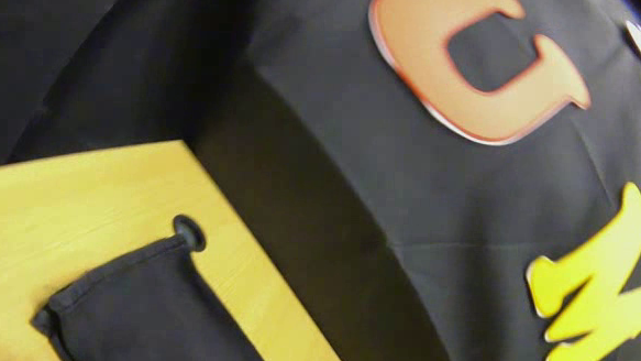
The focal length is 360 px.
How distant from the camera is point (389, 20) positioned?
0.406m

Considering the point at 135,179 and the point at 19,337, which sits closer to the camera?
the point at 19,337

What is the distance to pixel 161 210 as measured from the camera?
35.6 cm

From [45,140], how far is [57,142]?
1.00 inches

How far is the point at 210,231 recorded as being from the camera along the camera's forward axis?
1.378 ft

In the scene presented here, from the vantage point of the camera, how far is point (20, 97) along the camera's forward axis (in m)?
0.354

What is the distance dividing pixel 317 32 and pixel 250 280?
1.223ft

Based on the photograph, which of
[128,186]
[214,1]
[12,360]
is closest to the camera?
[12,360]

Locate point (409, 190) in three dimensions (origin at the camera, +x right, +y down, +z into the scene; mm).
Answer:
(115, 11, 443)

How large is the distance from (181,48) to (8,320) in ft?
1.427

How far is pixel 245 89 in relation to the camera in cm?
45.1

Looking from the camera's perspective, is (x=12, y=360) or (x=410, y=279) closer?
(x=12, y=360)

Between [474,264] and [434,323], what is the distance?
11.3cm

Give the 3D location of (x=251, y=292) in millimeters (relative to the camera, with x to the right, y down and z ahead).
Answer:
(-83, 158, 413)

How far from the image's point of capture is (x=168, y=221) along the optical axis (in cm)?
35.5

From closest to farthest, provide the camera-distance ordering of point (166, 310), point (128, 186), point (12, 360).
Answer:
point (12, 360) → point (166, 310) → point (128, 186)

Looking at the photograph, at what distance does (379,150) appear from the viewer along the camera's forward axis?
1.441ft

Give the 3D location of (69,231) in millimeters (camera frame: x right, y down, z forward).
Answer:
(-196, 41, 224)

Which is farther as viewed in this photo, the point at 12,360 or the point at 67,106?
the point at 67,106

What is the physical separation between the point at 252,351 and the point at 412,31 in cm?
47.0

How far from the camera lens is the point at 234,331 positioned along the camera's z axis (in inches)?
12.82

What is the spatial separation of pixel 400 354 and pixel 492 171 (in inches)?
13.15

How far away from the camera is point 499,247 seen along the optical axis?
1.427ft
